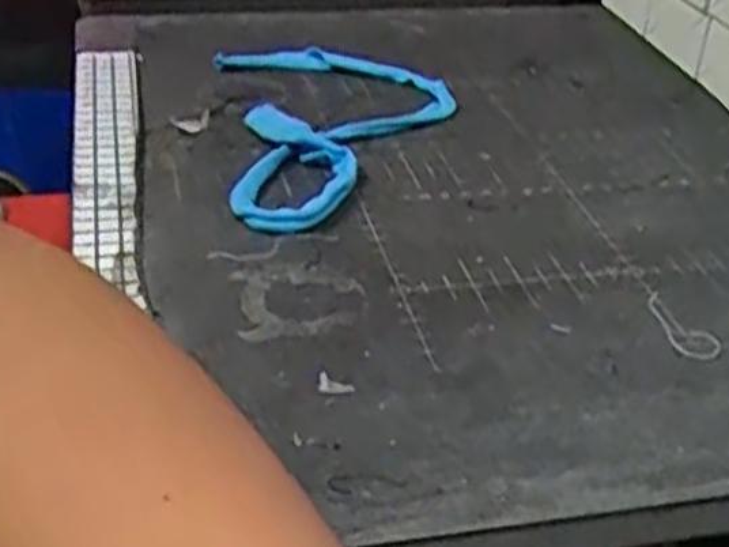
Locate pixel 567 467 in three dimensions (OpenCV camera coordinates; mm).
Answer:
(64, 61, 318)

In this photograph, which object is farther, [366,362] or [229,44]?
[229,44]

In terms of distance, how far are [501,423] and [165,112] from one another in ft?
0.865

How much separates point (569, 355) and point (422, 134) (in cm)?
19.0

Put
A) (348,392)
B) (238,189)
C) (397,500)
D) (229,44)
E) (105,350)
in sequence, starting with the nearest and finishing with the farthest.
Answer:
(105,350), (397,500), (348,392), (238,189), (229,44)

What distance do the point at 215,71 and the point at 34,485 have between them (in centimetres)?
36.5

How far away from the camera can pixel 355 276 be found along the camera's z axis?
15.89 inches

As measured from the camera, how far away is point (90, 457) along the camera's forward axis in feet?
0.738

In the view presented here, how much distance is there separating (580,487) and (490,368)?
0.060 metres

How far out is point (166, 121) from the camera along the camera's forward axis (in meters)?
0.502

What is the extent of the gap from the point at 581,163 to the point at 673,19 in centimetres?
17.5

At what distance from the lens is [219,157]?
482 mm

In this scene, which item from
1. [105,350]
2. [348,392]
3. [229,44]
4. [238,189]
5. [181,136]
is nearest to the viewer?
[105,350]

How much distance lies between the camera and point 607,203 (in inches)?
18.34

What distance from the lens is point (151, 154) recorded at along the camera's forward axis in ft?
1.565

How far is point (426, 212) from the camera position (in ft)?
1.471

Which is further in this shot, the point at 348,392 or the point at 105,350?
the point at 348,392

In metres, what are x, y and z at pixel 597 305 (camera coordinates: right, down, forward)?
(0.091, 0.012, 0.396)

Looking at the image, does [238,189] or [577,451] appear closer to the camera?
[577,451]

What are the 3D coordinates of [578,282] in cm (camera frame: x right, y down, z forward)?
(8.6, 0.4, 40.8)

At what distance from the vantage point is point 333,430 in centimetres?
32.4

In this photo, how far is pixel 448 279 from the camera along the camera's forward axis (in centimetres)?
40.2

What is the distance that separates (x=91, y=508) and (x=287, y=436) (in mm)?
102
